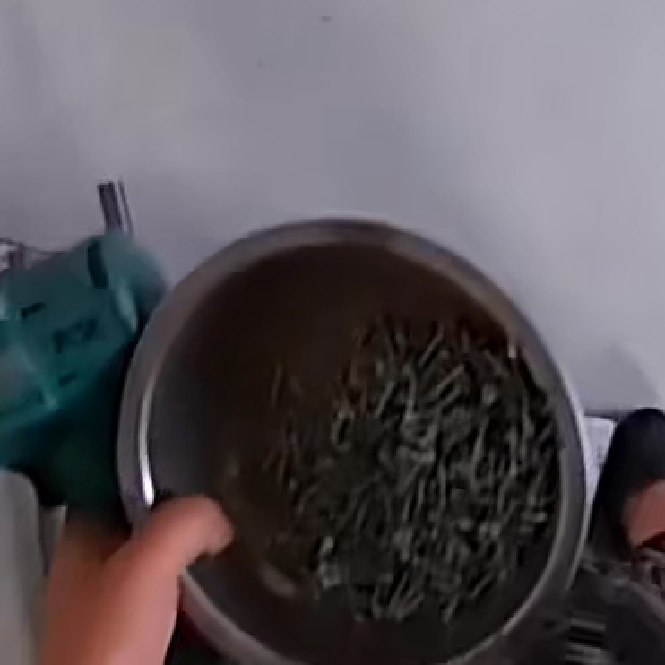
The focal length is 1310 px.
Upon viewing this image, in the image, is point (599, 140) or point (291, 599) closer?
point (291, 599)

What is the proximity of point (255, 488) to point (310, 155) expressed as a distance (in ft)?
3.185

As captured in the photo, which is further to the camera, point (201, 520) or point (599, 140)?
point (599, 140)

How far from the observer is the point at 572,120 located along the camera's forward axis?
146.5 cm

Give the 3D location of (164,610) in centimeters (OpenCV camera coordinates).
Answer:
(-6.4, 10.6, 49.9)

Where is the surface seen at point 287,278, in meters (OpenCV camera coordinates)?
(-0.018, -0.022, 0.540)

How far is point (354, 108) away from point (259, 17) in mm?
147

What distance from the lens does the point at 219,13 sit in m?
1.497

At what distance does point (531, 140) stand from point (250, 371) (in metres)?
0.980

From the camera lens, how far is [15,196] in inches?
60.60

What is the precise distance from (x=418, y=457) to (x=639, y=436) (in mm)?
915

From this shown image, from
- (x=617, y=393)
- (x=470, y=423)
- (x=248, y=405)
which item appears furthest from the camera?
(x=617, y=393)

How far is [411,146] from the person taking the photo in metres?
1.477

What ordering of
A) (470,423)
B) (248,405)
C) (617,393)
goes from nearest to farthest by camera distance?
1. (470,423)
2. (248,405)
3. (617,393)

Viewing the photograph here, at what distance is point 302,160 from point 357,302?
978 mm

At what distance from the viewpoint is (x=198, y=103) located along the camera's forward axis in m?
1.497

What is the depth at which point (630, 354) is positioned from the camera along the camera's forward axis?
1445 mm

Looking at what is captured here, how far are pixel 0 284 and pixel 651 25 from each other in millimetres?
1098

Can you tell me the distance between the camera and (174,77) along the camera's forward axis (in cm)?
150.3

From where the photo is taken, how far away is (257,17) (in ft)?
4.891

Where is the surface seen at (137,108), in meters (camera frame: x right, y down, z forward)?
(-0.219, -0.252, 1.506)

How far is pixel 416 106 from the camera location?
1474mm
